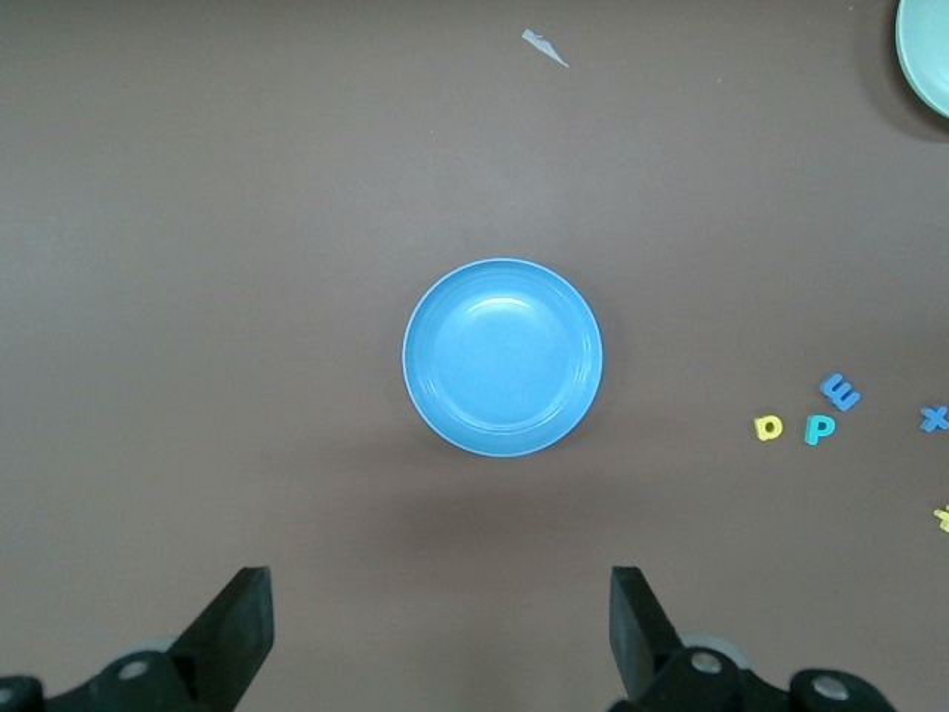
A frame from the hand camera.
the blue plate @ (503,358) vertical offset from gripper line, end-effector frame: up by 3 cm
the blue plate @ (503,358) depth: 58 cm
the blue plate @ (503,358) L/R of the gripper: right
